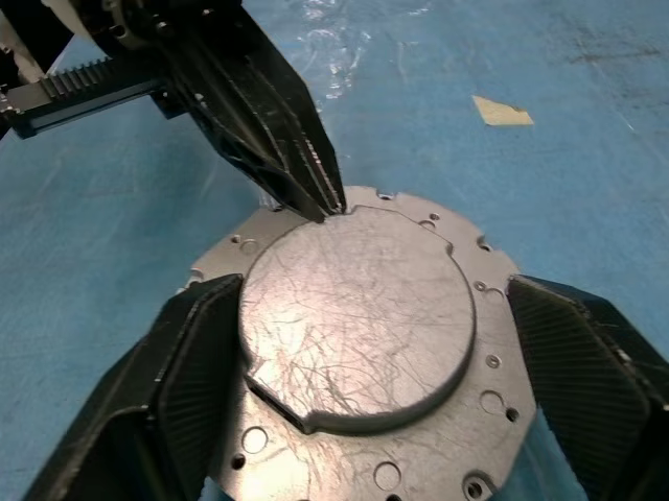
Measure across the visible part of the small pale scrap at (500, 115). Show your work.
Real span ≈ 2.7 cm
Edge pixels: (478, 109), (532, 124)
Span in pixels = √((532 - 478)² + (124 - 109)²) = 56 px
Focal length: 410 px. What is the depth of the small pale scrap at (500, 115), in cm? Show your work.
Depth = focal length × real span / span in pixels = 410 × 2.7 / 56 = 19.8 cm
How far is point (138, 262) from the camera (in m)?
0.158
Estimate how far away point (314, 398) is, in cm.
7.6
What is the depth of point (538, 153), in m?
0.184
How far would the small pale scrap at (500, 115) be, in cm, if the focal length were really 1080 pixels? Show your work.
Depth = focal length × real span / span in pixels = 1080 × 2.7 / 56 = 52.1 cm
